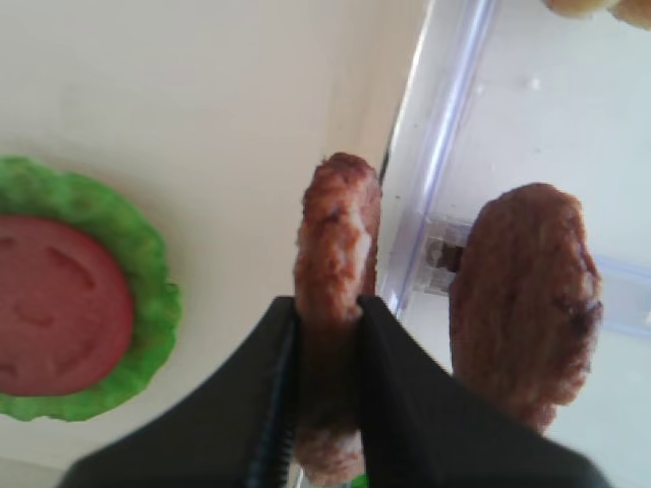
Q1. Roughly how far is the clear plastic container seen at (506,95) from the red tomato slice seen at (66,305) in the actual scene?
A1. 8.0 inches

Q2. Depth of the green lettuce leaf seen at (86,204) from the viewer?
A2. 7.9 inches

